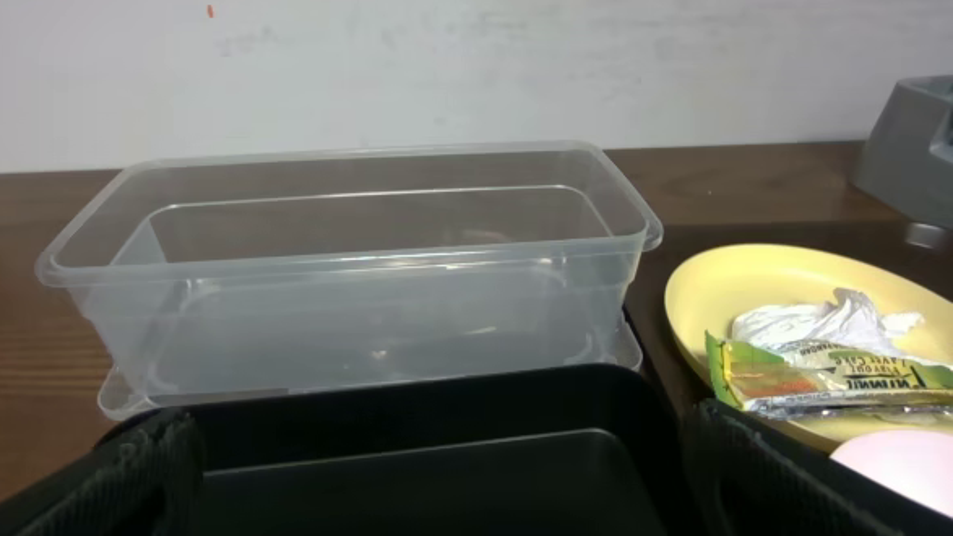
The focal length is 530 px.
the plate at (x=734, y=278) offset left or right of the gripper = 21.7 cm to the right
the plate at (x=734, y=278) forward separation from fingertips along the gripper's pointing direction = 26.4 cm
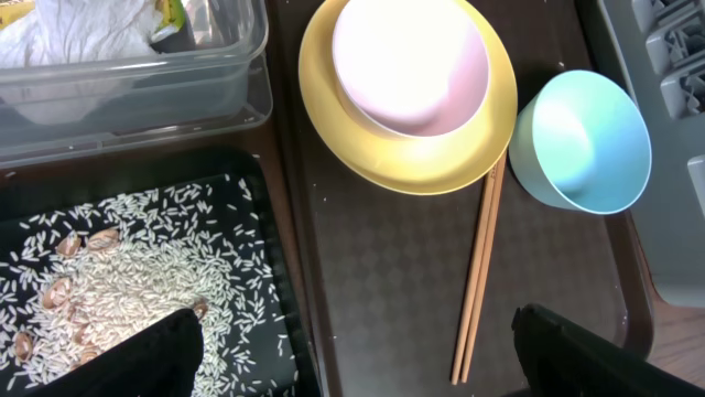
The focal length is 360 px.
the light blue bowl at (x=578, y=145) offset left or right of the gripper = 21.0 cm to the right
the plate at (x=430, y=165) forward separation from fingertips along the gripper's pointing direction = 20.6 cm
